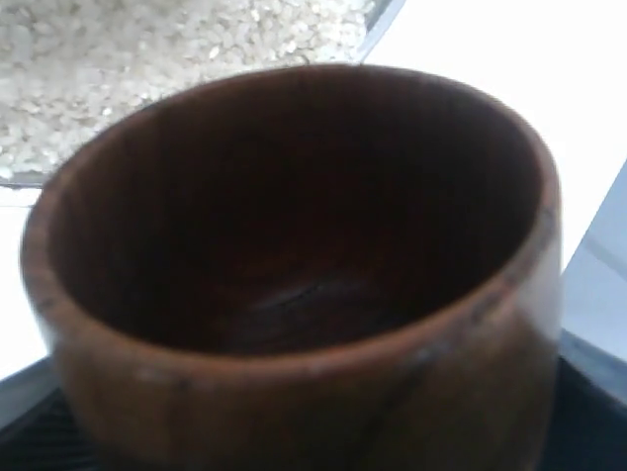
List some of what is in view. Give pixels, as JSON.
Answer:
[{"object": "wooden cup", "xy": [292, 256]}]

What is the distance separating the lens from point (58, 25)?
12.6 cm

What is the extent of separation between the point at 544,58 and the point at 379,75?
222 mm

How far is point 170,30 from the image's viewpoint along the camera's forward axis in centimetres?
14.2

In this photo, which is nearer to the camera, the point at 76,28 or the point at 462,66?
the point at 76,28

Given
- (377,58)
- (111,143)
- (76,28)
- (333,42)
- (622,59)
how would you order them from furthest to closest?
(622,59), (377,58), (333,42), (76,28), (111,143)

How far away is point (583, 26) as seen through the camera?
271 mm

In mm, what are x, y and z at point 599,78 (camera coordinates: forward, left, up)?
(305, -179, 98)

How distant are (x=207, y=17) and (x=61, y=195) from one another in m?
0.09

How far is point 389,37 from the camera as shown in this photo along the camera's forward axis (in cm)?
21.5

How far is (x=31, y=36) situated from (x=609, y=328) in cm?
61.7

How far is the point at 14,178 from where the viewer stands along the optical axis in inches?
5.72

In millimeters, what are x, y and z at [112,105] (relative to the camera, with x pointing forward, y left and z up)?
(147, 61, 39)

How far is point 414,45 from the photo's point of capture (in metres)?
0.23

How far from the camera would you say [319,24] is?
163 mm

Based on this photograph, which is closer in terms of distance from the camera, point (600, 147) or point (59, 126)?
point (59, 126)

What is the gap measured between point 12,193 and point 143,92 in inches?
1.96

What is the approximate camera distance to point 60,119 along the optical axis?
14.2 centimetres
